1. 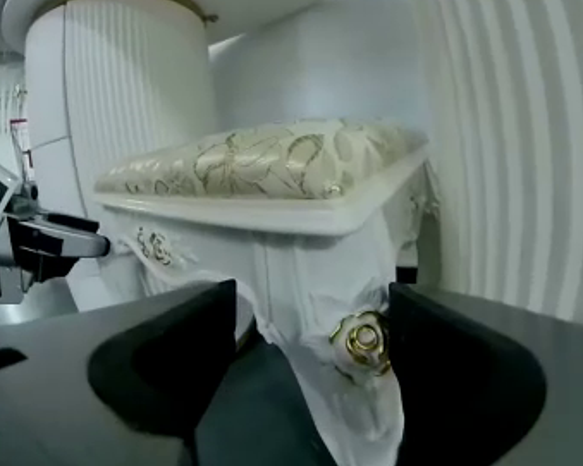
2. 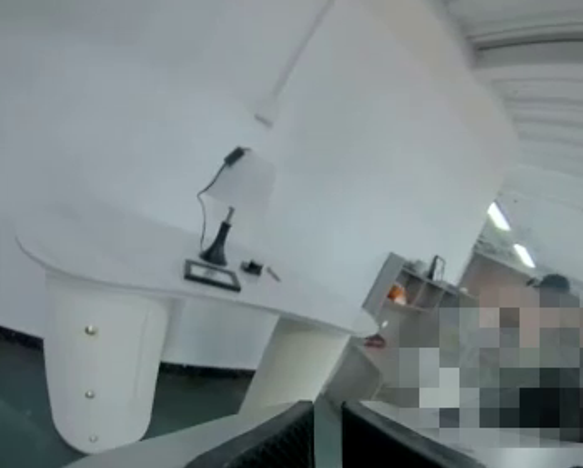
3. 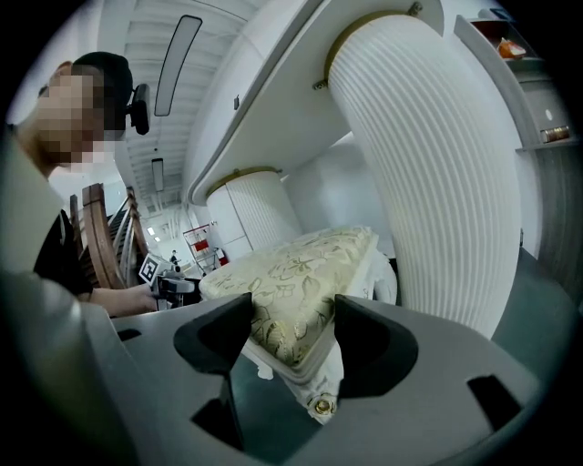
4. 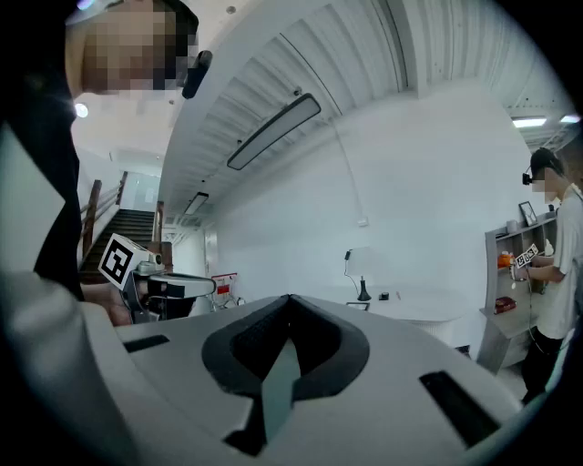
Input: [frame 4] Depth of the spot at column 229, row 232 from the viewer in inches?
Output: 101.8 inches
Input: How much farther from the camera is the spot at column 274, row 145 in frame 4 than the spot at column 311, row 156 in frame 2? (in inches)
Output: 19.5 inches
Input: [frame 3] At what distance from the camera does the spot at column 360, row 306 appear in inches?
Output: 2.5 inches
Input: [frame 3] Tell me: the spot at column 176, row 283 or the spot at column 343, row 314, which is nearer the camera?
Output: the spot at column 343, row 314
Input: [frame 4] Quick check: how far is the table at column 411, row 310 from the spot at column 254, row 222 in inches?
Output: 81.0 inches
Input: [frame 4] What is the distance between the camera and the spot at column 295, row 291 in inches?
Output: 60.5 inches
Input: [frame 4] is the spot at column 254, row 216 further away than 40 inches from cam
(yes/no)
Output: yes
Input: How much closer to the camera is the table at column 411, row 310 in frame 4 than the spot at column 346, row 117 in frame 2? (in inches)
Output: 25.8 inches
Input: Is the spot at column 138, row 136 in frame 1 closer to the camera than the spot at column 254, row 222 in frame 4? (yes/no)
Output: yes
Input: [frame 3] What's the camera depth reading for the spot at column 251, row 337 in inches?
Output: 3.4 inches
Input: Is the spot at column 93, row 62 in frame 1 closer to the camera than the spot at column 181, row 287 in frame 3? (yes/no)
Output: no
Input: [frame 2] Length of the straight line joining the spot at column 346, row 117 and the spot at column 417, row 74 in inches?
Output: 22.0 inches
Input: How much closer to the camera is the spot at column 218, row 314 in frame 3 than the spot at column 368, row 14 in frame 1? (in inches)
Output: 13.3 inches
